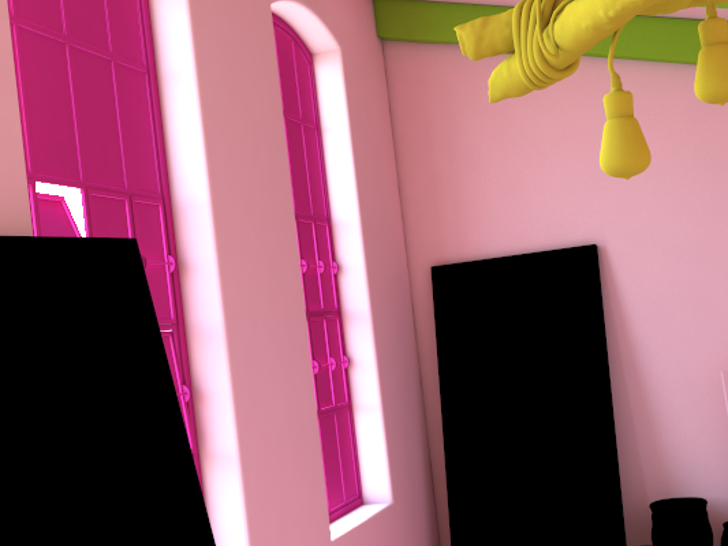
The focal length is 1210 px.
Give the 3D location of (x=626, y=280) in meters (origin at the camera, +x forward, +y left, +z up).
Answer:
(8.20, -1.76, -0.05)

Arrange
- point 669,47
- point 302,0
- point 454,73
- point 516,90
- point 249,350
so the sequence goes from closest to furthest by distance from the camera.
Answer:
point 516,90 → point 249,350 → point 302,0 → point 669,47 → point 454,73

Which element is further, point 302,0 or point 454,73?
point 454,73

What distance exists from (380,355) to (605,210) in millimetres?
1878

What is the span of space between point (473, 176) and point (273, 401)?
10.5 feet

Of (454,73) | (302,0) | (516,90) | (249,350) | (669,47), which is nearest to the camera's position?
(516,90)

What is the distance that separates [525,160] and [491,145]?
263 mm

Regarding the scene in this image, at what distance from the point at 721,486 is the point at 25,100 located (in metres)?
5.46

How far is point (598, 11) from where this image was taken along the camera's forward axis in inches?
92.6

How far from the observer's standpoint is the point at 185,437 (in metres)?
4.11

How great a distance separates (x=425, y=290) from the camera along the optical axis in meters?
8.60

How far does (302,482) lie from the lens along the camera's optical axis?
607 centimetres

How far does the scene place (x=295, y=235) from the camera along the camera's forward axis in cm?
644

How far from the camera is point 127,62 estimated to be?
5.27 m

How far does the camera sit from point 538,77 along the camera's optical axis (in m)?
2.64

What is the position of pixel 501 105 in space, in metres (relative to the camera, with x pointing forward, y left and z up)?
(8.46, -0.95, 1.15)

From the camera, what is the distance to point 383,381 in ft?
25.2

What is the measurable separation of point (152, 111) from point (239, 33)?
810 millimetres

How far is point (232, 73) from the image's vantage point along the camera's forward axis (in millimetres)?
5868

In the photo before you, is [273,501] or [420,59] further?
[420,59]

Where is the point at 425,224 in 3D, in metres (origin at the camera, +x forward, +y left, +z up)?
(8.61, -0.43, 0.34)

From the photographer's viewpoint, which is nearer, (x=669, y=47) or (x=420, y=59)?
(x=669, y=47)

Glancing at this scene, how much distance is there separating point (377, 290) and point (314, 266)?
0.69m
